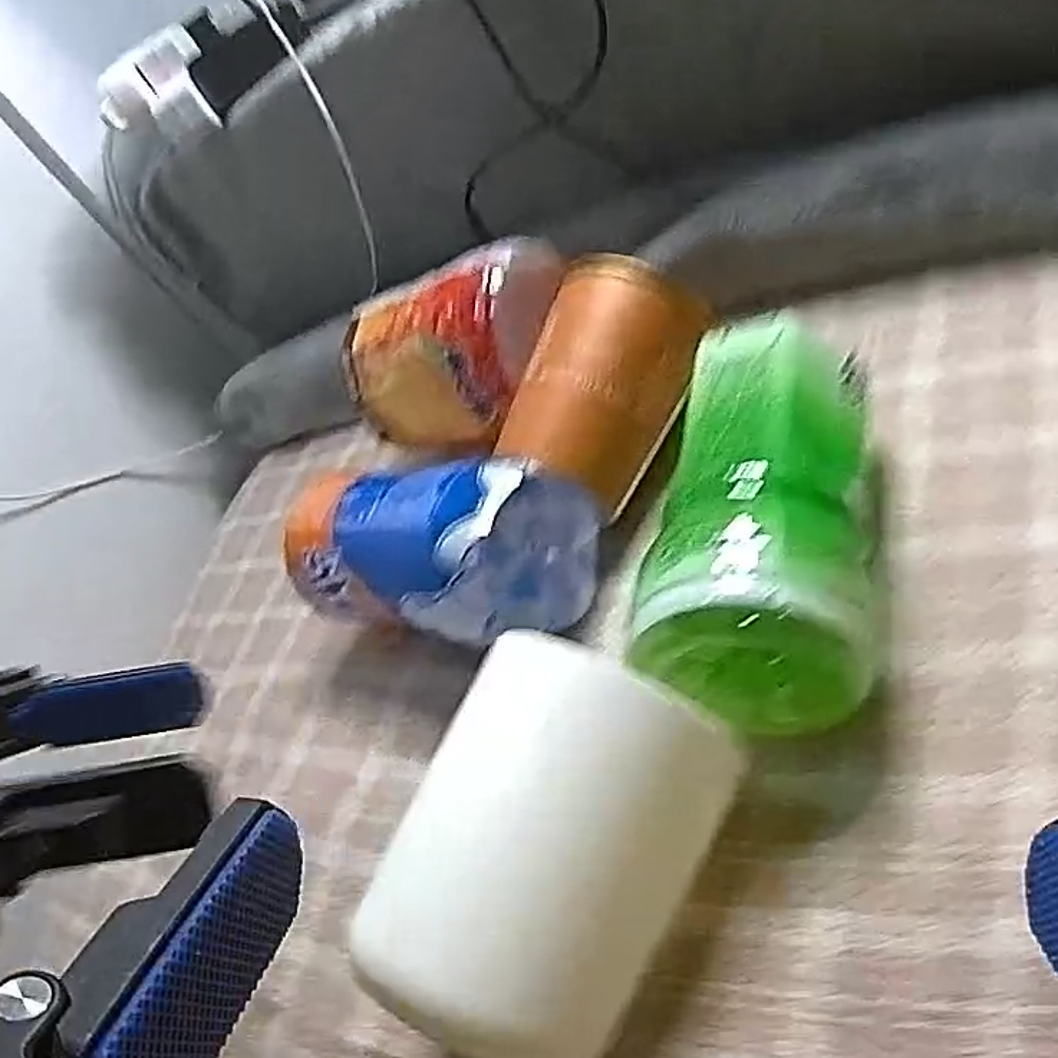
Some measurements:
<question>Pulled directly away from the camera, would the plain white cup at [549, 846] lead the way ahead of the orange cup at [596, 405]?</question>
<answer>no</answer>
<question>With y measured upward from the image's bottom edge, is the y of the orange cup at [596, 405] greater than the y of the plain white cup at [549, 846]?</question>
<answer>yes</answer>
